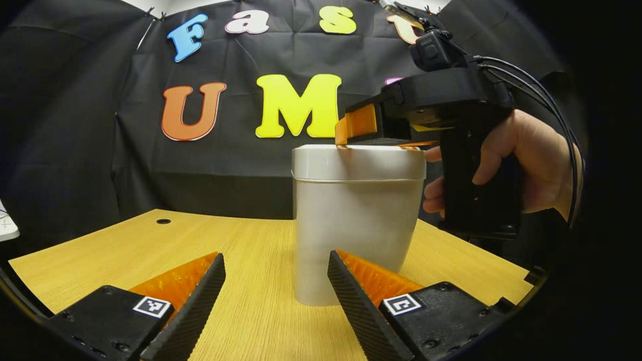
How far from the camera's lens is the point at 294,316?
0.25 metres

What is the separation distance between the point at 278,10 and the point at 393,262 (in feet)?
3.77

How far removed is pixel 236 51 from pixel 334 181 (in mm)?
825

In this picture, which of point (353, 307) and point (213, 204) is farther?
point (213, 204)

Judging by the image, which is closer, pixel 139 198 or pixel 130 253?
pixel 130 253

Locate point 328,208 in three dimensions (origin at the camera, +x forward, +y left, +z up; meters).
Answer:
(0.248, -0.010, -0.037)

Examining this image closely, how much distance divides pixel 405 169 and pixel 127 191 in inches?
38.13

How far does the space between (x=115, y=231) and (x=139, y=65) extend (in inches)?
32.07

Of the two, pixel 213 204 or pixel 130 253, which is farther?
pixel 213 204

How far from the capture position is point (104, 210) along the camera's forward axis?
19.60 inches

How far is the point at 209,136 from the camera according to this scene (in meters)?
0.67

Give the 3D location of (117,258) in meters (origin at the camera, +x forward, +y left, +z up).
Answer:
(0.260, 0.416, -0.208)

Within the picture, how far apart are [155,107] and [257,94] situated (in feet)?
1.46

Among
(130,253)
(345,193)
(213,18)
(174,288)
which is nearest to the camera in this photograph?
(174,288)

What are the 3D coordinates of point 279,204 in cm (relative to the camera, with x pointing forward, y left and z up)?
(71.2, 14.0, -9.4)

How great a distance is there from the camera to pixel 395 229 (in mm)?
268

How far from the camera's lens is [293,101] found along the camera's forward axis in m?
0.71

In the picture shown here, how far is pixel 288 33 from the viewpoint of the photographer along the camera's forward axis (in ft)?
2.27

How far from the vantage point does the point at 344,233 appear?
0.26 m

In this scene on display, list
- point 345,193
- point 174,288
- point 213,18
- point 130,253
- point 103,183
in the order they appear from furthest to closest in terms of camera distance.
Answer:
1. point 213,18
2. point 103,183
3. point 130,253
4. point 345,193
5. point 174,288

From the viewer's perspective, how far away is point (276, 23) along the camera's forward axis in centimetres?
68.4

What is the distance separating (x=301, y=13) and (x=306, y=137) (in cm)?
72.0

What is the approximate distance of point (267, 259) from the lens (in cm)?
42.4
